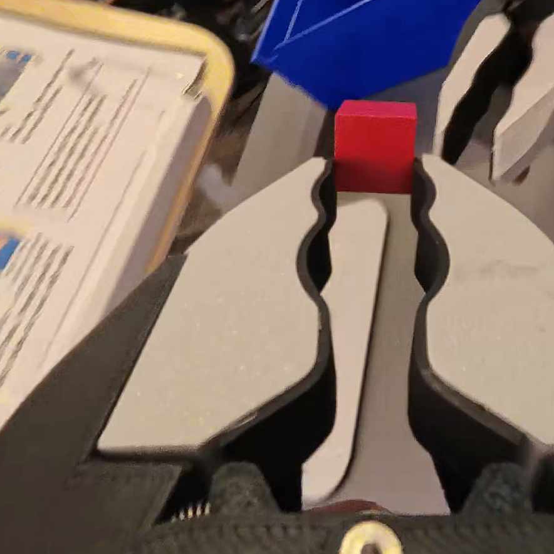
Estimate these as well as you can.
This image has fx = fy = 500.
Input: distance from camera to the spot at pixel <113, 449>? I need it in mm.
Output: 71
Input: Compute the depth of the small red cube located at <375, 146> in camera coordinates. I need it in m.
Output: 0.121
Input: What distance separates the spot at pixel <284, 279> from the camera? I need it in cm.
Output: 8.9
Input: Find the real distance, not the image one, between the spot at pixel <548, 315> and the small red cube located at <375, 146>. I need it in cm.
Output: 6.3
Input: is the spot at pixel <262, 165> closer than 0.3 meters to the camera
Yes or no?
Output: no
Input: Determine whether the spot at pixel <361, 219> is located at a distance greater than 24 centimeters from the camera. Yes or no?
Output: yes
